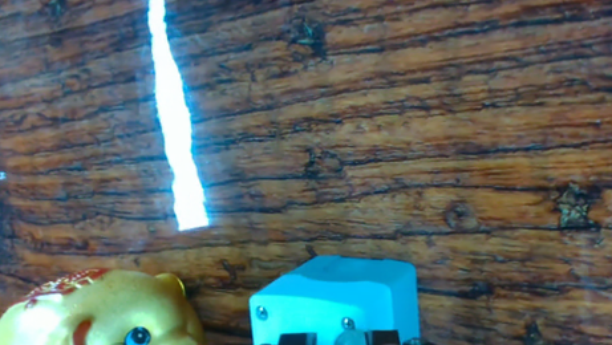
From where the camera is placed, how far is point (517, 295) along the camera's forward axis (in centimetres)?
32.4

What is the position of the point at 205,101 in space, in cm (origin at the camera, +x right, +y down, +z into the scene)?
(-6.7, -4.8, 40.9)

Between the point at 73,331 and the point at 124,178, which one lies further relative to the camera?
the point at 124,178

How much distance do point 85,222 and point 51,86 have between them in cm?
10.9

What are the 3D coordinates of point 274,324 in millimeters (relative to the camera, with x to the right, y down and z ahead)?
(-17, 81, 318)

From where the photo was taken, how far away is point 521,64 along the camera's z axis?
0.987ft

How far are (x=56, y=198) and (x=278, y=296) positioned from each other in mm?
272

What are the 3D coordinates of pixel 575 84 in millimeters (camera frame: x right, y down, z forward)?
(132, -43, 290)

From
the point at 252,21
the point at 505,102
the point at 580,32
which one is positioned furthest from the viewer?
the point at 252,21

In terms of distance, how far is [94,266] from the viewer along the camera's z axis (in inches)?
19.57

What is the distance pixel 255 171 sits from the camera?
1.308 ft

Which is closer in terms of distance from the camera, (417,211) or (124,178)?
(417,211)

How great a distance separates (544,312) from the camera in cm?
31.7

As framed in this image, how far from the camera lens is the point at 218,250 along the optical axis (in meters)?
0.428

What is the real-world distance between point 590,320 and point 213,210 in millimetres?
250

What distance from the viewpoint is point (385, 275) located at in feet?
1.090

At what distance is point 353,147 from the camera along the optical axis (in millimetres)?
359

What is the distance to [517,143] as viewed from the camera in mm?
309

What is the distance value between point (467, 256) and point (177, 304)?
18.9 cm

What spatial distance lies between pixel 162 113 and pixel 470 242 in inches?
9.11

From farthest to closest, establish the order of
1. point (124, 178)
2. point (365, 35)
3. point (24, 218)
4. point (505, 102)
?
point (24, 218)
point (124, 178)
point (365, 35)
point (505, 102)

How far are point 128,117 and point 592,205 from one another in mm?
319

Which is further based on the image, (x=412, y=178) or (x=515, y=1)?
(x=412, y=178)
